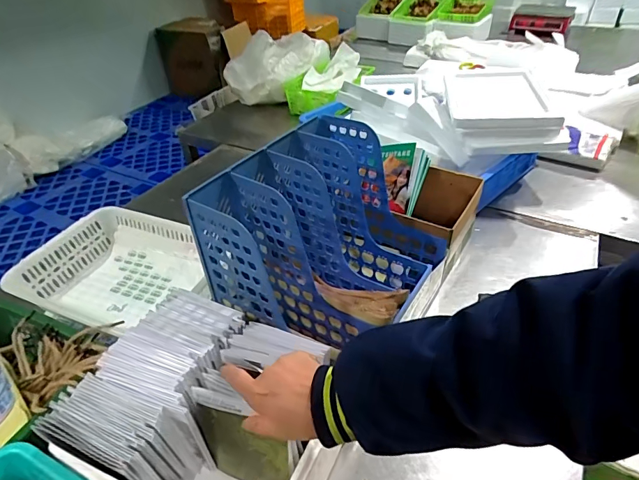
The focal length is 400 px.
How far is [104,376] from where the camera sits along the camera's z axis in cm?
47.0

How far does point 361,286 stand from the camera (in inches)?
25.68

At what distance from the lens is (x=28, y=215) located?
2053 millimetres

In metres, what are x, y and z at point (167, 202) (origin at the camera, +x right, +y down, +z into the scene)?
(-0.394, -0.097, 1.047)

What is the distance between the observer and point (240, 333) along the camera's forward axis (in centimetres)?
51.3

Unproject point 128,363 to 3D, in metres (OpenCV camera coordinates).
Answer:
(-0.229, 0.147, 0.483)

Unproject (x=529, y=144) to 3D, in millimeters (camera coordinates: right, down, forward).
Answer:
(470, -215, 904)

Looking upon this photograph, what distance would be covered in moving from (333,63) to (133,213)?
0.962m

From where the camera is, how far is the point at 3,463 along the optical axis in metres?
0.462

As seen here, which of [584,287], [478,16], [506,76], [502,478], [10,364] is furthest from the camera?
[478,16]

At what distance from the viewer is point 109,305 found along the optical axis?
768mm

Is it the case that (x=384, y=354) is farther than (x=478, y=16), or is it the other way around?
(x=478, y=16)

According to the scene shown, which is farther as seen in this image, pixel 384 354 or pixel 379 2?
pixel 379 2

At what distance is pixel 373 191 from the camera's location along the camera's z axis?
0.728 m

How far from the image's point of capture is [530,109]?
1131mm

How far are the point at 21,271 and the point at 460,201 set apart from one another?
0.864 m

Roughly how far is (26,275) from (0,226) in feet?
5.389

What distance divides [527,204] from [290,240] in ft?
2.273

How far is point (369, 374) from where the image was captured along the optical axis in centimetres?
34.4

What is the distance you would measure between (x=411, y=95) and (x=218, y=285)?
37.48 inches

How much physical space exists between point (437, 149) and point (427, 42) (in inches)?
38.83

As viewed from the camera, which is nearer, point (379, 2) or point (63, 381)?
point (63, 381)

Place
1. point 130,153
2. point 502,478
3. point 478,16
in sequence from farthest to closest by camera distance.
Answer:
point 130,153, point 478,16, point 502,478
